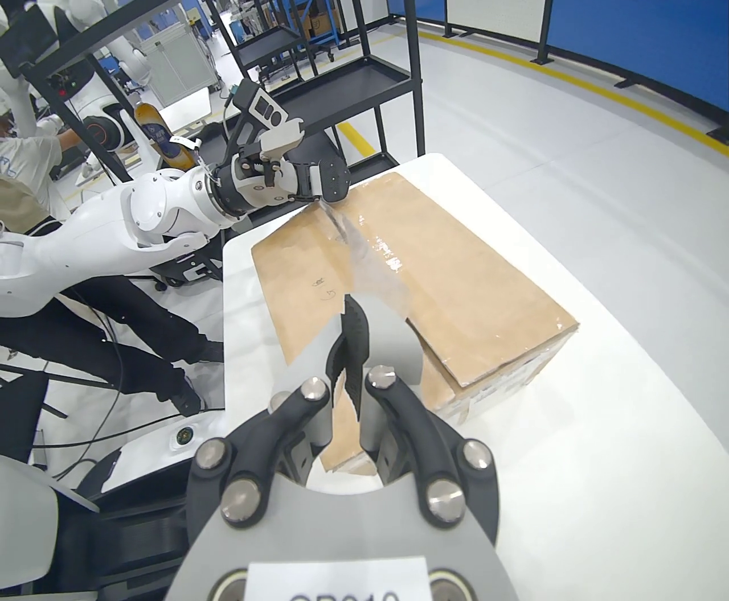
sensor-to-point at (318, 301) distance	29 centimetres.
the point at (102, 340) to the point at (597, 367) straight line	109 centimetres.
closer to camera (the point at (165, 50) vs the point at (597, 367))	The point at (597, 367).
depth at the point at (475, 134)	179 centimetres.
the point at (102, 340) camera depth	75 centimetres.
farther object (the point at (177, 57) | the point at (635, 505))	The point at (177, 57).
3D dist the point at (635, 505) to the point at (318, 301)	40 centimetres.
